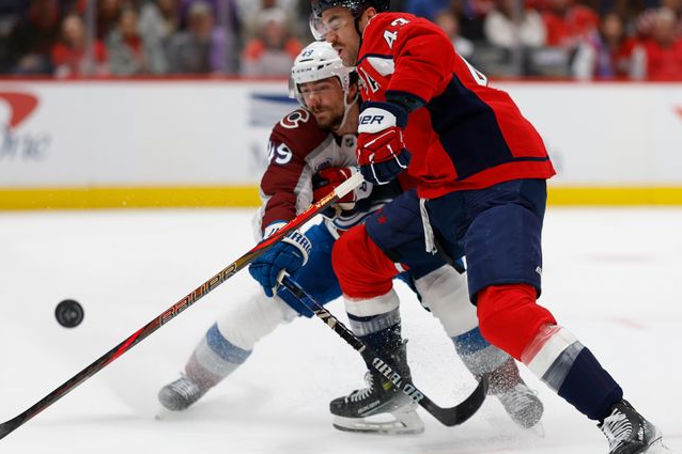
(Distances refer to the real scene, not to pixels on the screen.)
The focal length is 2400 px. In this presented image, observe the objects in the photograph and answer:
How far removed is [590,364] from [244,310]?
1583 millimetres

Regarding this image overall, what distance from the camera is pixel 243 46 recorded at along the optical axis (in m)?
15.5

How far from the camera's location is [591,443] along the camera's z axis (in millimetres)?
5305

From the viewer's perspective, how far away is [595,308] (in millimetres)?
8971

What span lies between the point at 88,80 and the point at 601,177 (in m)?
3.41

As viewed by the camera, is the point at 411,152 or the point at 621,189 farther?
the point at 621,189

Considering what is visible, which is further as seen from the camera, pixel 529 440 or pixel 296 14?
pixel 296 14

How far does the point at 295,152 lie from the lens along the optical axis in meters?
5.91

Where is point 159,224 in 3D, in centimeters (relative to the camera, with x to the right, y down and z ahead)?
(-105, -1, 1390)

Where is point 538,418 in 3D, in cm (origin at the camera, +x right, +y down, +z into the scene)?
(45, 44, 553)

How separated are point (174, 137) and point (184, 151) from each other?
0.36 feet

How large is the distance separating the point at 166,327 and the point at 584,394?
12.2ft

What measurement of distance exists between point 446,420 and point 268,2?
10.2 meters

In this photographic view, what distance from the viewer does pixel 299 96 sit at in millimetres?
5891

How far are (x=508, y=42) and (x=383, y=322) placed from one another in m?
10.3

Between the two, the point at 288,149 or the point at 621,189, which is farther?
the point at 621,189

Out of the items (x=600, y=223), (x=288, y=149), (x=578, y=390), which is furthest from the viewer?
(x=600, y=223)

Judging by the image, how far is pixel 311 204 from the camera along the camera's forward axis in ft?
19.8

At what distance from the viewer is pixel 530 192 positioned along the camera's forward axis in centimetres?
516

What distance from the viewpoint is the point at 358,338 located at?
5.80 m

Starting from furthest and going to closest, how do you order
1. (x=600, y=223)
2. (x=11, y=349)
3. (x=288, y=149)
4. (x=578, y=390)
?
(x=600, y=223) > (x=11, y=349) > (x=288, y=149) > (x=578, y=390)

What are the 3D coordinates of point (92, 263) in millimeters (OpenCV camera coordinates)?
(-1157, 169, 11143)

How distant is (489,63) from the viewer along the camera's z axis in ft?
52.2
